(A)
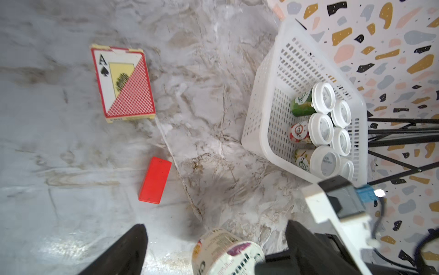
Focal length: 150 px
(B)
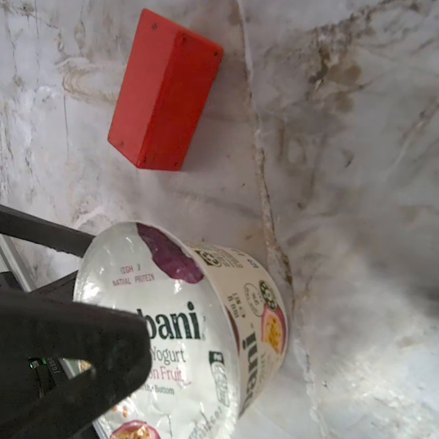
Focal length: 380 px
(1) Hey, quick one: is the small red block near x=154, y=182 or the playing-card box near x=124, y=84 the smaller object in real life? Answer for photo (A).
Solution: the small red block
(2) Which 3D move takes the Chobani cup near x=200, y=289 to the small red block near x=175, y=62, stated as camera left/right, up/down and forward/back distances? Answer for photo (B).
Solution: left 0.9 cm, up 8.6 cm, forward 3.7 cm
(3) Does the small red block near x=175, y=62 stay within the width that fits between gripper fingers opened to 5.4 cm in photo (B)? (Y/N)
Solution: Y
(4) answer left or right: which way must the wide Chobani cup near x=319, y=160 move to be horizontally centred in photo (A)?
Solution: left
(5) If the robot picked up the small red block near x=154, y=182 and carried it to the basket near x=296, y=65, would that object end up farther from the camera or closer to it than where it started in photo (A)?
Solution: farther
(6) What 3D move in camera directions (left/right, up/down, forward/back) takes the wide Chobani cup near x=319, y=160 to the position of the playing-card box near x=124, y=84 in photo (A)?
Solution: left 33.6 cm, up 11.0 cm, back 9.8 cm
